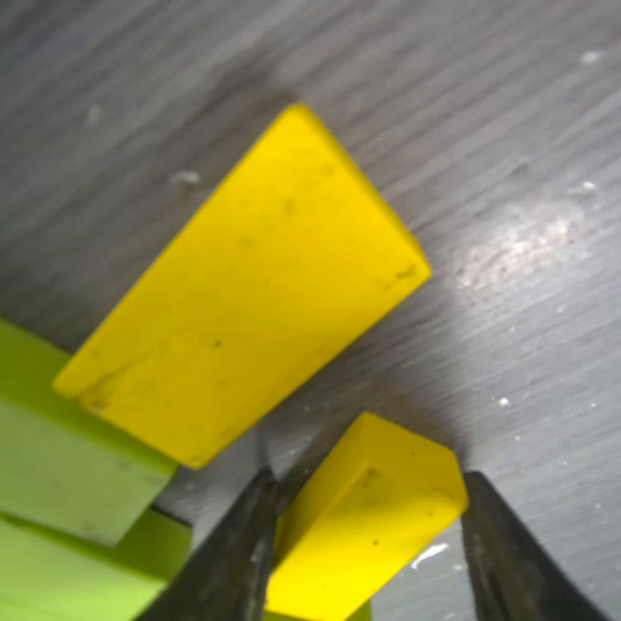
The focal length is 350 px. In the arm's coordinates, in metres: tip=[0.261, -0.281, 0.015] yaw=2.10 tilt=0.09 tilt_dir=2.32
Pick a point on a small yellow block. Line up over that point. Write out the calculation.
Small yellow block: pixel (368, 516)
Going straight down, the gripper lands at: (362, 495)
Offset right in the image ≈ 0.000 m
Offset up in the image ≈ 0.013 m (as if seen from straight overhead; perspective puts the point's pixel below the landing spot)
Image right, in the arm's axes = (cos(yaw), sin(yaw)) = (cos(2.10), sin(2.10)) = (-0.505, 0.863)
Image up, in the arm's axes = (-sin(yaw), cos(yaw)) = (-0.863, -0.505)
Move = offset right · image right + offset up · image up = 0.000 · (-0.505, 0.863) + 0.013 · (-0.863, -0.505) = (-0.011, -0.007) m
Target = tip + move = (0.261, -0.281) + (-0.011, -0.007) = (0.250, -0.288) m
Length of the move = √((-0.011)² + (-0.007)²) = 0.013 m
Lined up to begin with (within 0.02 m)? 0.013 < 0.02, so yes
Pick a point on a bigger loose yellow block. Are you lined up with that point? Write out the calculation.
Bigger loose yellow block: pixel (249, 290)
Going straight down, the gripper lands at: (362, 495)
Offset right in the image ≈ -0.017 m
Offset up in the image ≈ 0.066 m
Image right, in the arm's axes = (cos(yaw), sin(yaw)) = (cos(2.10), sin(2.10)) = (-0.505, 0.863)
Image up, in the arm's axes = (-sin(yaw), cos(yaw)) = (-0.863, -0.505)
Move = offset right · image right + offset up · image up = -0.017 · (-0.505, 0.863) + 0.066 · (-0.863, -0.505) = (-0.048, -0.048) m
Target = tip + move = (0.261, -0.281) + (-0.048, -0.048) = (0.213, -0.329) m
Length of the move = √((-0.048)² + (-0.048)²) = 0.068 m
Lined up (within 0.02 m)? 0.068 ≥ 0.02, so no
